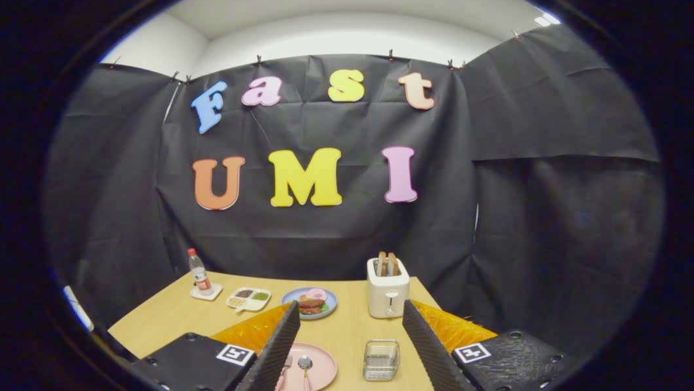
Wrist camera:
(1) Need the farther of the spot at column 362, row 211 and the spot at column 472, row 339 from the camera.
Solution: spot at column 362, row 211
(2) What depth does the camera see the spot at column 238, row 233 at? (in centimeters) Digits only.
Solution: 91.9
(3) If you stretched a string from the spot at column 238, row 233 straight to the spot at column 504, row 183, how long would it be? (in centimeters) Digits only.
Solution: 127.0
